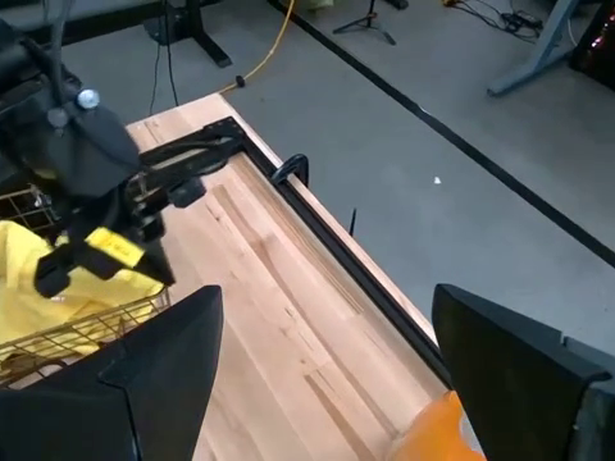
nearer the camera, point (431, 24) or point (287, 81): point (287, 81)
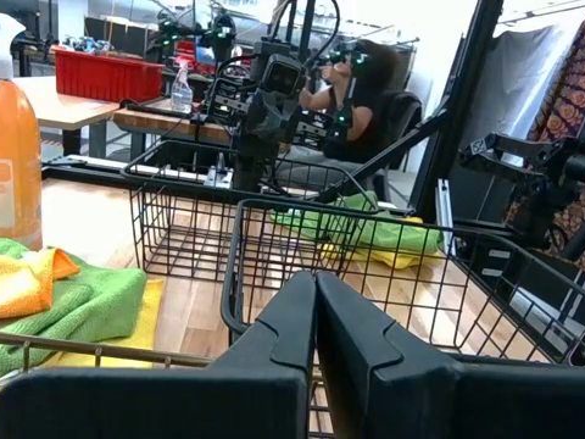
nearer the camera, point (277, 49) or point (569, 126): point (277, 49)
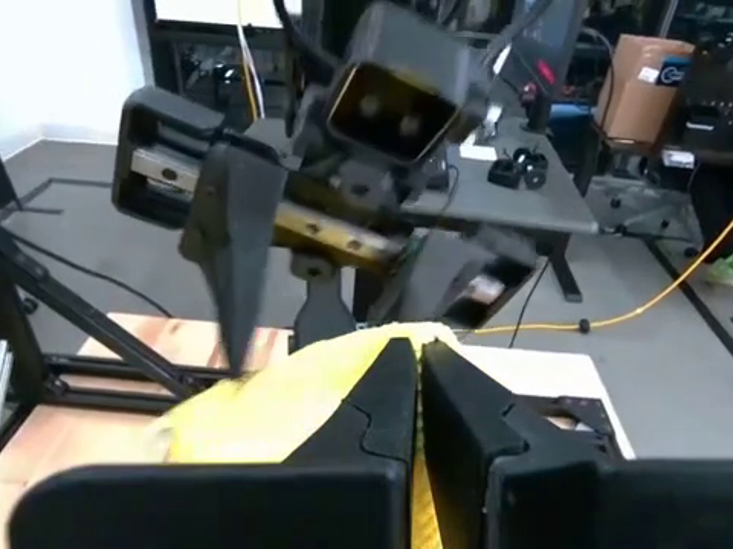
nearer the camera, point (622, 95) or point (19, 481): point (19, 481)
